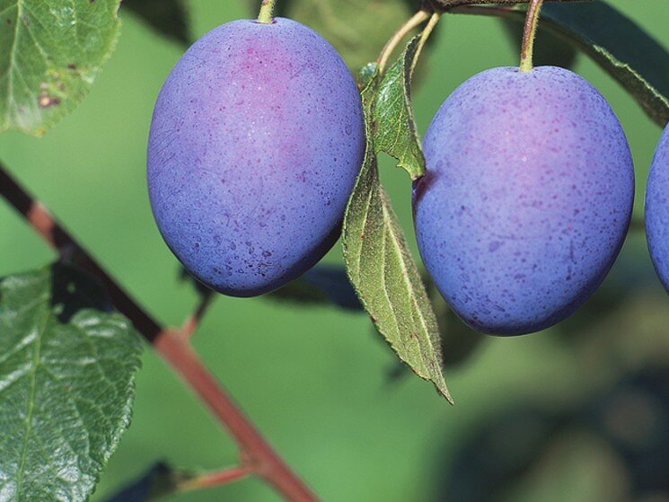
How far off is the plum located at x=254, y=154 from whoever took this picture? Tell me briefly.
The distance between the lens and the plum located at x=254, y=154 is 27.1 cm.

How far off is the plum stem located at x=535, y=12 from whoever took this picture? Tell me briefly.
The distance between the lens and the plum stem located at x=535, y=12 is 27.9 cm.

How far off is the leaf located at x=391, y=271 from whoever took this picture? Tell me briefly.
The distance between the lens and the leaf located at x=391, y=271 is 28.4 cm.

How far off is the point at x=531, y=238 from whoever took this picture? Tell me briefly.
The distance between the lens and the point at x=531, y=238 is 27.2 cm.

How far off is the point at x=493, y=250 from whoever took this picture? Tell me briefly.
The distance between the lens and the point at x=493, y=250 is 27.2 cm.

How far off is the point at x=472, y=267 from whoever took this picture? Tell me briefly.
The distance between the lens and the point at x=472, y=267 is 27.5 cm.

